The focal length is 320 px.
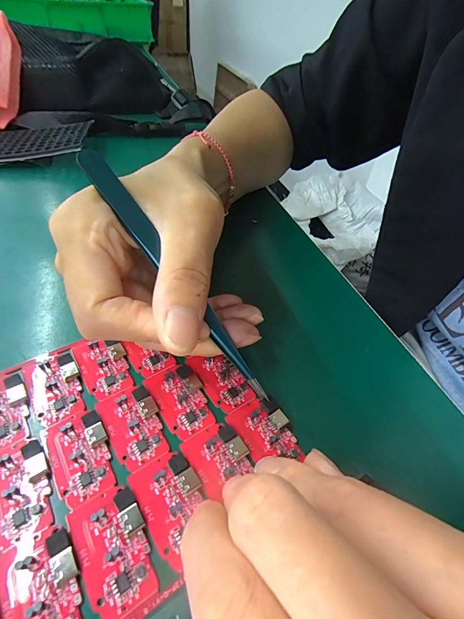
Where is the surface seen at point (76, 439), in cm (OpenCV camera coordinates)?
(-6.3, 5.3, 13.2)

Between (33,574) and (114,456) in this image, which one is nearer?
(33,574)

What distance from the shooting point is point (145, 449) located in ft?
0.427

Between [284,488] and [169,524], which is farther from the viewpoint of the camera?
[169,524]

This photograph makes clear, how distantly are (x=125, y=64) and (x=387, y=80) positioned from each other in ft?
1.126

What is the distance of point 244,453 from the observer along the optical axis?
130 mm

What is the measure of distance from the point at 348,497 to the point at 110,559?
8.0cm

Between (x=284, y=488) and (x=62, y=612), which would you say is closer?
(x=284, y=488)

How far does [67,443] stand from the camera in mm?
131

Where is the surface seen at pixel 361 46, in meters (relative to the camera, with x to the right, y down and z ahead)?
(0.088, -0.179, 0.220)

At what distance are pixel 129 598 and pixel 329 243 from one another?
711mm

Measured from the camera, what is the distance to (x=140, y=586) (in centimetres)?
10.2

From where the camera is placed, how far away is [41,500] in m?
0.116

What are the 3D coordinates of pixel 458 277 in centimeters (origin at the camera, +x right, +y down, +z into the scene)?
(13.1, -1.9, 18.8)

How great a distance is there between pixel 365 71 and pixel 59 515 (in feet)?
1.000

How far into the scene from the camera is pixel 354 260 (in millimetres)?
711

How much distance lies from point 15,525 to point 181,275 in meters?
0.102

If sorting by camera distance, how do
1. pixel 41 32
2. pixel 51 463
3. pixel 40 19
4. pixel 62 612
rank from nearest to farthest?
pixel 62 612
pixel 51 463
pixel 41 32
pixel 40 19

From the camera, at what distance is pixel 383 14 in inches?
8.14

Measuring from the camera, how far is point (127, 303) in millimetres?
121

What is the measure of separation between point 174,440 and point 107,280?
0.231 feet

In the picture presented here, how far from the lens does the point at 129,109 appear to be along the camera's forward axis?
16.93 inches

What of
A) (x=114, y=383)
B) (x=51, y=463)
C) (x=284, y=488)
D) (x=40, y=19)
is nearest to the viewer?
(x=284, y=488)
